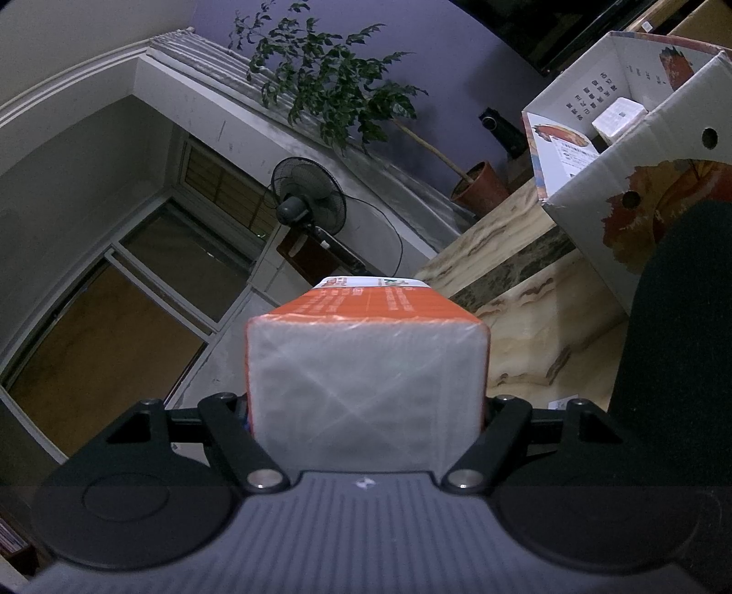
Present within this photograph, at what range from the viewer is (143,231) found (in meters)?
2.899

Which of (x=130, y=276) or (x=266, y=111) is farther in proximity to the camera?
(x=130, y=276)

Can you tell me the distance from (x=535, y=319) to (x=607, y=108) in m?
0.359

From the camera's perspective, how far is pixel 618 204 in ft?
0.654

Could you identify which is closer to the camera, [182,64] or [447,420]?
[447,420]

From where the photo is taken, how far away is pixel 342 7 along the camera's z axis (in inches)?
51.23

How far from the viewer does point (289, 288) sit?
8.768 feet

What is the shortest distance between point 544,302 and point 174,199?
3.603 meters

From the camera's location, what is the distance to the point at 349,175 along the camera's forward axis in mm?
1728

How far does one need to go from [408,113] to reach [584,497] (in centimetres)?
145.9

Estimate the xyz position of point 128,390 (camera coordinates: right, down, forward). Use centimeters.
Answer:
(-211.4, 78.8, 237.3)

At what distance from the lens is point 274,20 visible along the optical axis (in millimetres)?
1419

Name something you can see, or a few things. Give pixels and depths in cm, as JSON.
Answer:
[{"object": "white carton", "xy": [617, 116], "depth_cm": 32.2}]

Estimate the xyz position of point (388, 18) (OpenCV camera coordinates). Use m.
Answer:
(0.093, -1.430, 1.292)

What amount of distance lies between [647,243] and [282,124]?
5.961 feet

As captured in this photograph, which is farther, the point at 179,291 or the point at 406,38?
the point at 179,291

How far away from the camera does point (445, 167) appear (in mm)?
1823

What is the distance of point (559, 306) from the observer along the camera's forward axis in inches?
18.48
